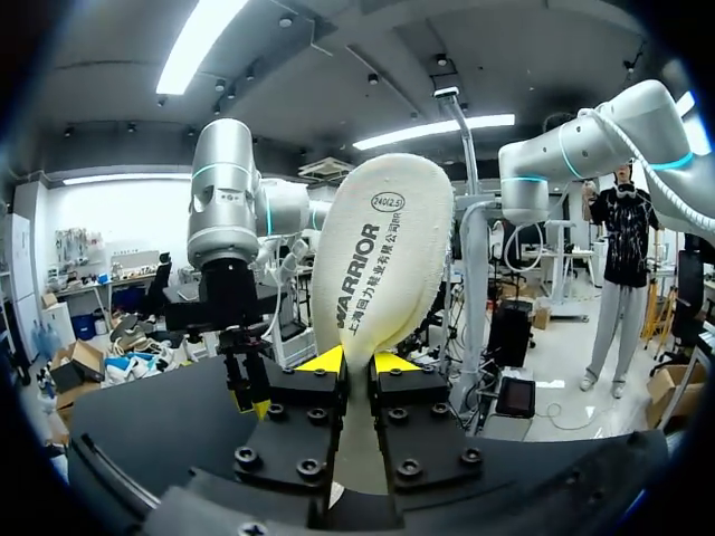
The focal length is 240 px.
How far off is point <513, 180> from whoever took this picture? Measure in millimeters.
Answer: around 417 millimeters
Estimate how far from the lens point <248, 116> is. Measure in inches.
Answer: around 124.6 inches
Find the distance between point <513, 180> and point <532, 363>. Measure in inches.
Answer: around 74.7 inches
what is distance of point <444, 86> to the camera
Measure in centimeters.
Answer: around 277.6 centimeters
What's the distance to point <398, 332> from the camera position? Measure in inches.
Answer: around 4.1 inches
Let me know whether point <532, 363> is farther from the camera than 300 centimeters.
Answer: nope
